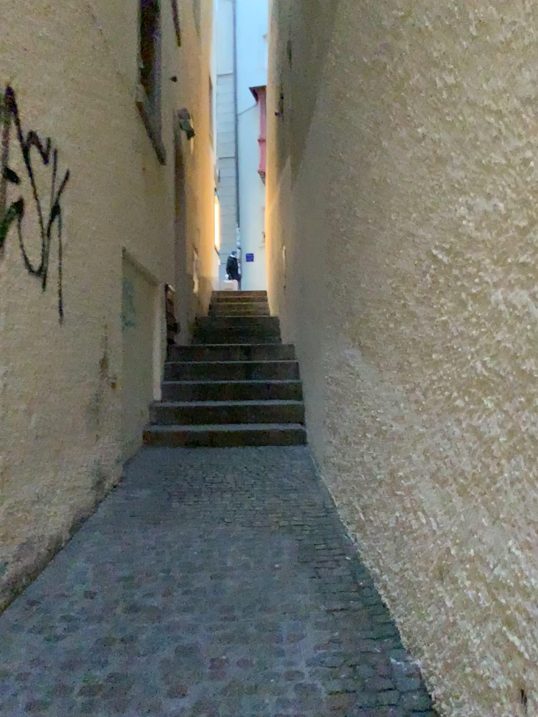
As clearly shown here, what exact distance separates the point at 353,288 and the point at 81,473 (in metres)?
1.68

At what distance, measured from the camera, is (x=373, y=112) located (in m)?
2.06

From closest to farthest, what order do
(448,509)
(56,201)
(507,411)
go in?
(507,411), (448,509), (56,201)

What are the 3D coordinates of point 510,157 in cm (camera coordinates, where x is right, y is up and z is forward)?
(43, 34, 105)

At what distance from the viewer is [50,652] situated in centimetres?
174

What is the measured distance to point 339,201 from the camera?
2799 mm

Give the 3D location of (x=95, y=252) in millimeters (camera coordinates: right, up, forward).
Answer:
(-977, 558, 3363)

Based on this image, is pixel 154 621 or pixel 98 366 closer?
pixel 154 621

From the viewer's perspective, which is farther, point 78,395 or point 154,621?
point 78,395

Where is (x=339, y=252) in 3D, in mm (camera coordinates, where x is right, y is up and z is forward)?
(339, 469, 2826)

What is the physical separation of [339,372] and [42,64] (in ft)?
6.02

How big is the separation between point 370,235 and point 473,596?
4.38 ft

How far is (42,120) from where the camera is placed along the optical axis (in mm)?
2436

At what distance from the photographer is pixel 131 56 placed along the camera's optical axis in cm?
447

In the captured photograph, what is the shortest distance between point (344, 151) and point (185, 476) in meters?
2.30

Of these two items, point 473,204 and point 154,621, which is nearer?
point 473,204

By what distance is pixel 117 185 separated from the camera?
3928mm

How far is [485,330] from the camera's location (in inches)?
45.0

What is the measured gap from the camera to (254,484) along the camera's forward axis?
11.9 ft

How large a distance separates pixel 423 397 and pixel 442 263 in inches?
13.8

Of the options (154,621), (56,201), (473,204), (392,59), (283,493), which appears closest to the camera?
(473,204)

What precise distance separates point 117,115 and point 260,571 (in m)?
3.01

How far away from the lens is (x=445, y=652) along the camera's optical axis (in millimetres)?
1309
